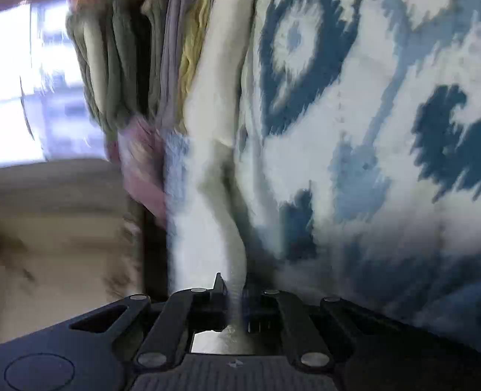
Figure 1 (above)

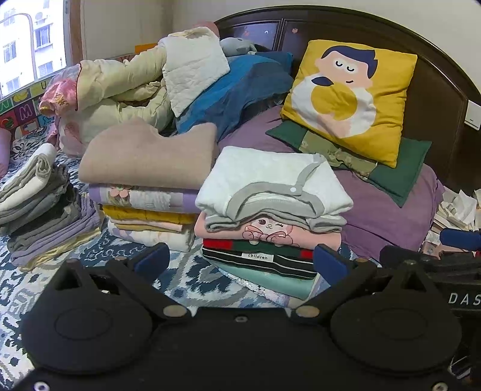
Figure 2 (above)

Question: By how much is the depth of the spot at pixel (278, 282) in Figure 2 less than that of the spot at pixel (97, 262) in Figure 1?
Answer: 1.89 m

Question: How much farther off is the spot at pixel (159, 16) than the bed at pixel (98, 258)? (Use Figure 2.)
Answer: 0.87 m

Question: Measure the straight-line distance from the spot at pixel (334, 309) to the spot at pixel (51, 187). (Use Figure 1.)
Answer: 2.22 m

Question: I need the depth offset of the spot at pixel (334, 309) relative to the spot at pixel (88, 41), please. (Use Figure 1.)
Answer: -0.25 m

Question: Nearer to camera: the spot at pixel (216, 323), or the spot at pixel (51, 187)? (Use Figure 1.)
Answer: the spot at pixel (216, 323)

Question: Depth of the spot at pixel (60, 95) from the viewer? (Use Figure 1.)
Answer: 1.48 m

